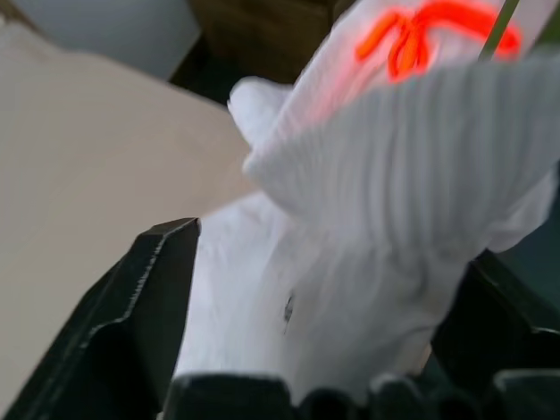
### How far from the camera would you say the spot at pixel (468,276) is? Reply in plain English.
The spot at pixel (468,276) sits about 7.0 cm away.

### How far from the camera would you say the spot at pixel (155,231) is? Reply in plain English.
The spot at pixel (155,231) sits about 8.4 cm away.

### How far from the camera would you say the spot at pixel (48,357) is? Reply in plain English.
The spot at pixel (48,357) sits about 5.6 cm away.

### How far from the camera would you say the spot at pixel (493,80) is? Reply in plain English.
The spot at pixel (493,80) sits about 7.2 cm away.

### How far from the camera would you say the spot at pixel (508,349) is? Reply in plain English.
The spot at pixel (508,349) sits about 6.6 cm away.

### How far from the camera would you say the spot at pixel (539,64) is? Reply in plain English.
The spot at pixel (539,64) sits about 7.4 cm away.

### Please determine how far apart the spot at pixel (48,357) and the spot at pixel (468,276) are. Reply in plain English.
About 7.7 cm, straight-line.

